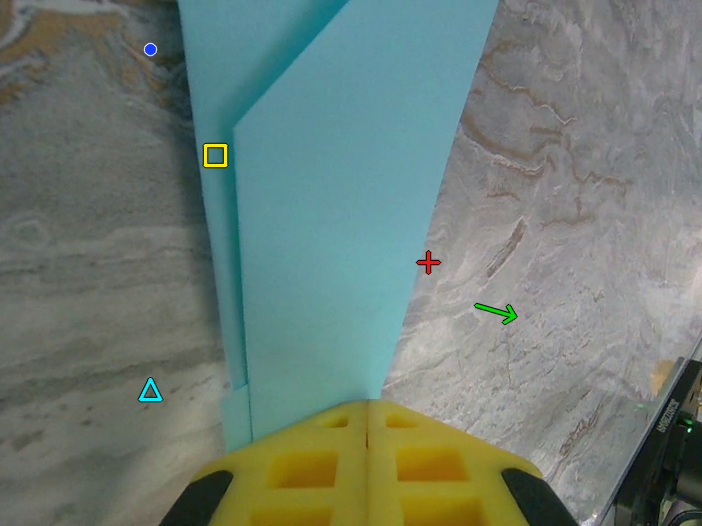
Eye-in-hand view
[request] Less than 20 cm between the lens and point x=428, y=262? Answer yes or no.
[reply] yes
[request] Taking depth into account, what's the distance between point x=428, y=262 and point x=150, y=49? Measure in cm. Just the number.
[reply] 7.1
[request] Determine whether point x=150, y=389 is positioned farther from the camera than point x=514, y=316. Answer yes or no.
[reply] no
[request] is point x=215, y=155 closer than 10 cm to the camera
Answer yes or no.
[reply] yes
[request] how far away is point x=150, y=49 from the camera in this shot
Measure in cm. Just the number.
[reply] 5.6
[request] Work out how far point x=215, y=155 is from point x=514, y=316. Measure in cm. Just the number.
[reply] 11.0
